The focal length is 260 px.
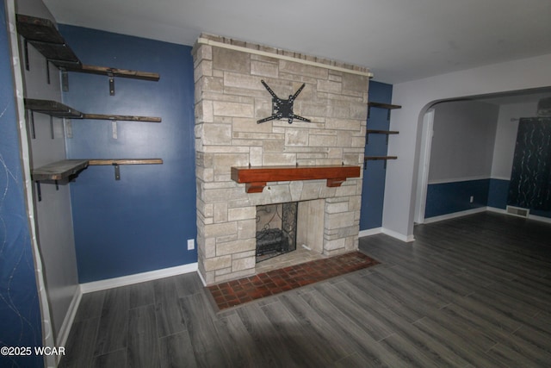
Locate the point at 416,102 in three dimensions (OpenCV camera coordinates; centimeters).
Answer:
(205, -119, 378)

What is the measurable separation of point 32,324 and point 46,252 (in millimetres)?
520

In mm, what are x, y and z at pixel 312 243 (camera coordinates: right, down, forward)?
(507, 824, 3594)

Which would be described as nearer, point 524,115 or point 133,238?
point 133,238

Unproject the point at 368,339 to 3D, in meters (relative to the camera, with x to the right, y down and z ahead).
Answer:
(0.73, 1.22, 2.03)

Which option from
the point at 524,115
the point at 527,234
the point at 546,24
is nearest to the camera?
the point at 546,24

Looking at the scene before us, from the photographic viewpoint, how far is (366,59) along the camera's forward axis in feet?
9.84

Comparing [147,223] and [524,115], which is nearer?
[147,223]

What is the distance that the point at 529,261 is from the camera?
348 cm

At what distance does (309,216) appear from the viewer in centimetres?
361

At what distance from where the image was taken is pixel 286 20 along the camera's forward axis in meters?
2.08

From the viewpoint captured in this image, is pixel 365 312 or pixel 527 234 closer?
pixel 365 312

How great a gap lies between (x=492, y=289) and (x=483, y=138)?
4375 millimetres

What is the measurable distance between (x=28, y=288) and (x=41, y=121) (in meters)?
1.13

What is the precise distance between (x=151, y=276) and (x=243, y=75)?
7.58 feet

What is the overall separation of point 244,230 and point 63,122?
192cm

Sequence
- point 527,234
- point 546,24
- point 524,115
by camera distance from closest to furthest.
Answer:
point 546,24 → point 527,234 → point 524,115

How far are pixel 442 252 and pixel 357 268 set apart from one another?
1487 millimetres

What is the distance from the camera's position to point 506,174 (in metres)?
5.91

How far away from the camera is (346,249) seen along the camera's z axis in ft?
11.6

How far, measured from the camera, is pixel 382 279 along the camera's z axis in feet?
9.57

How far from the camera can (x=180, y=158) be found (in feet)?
9.10

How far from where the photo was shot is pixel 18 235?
1.38 meters
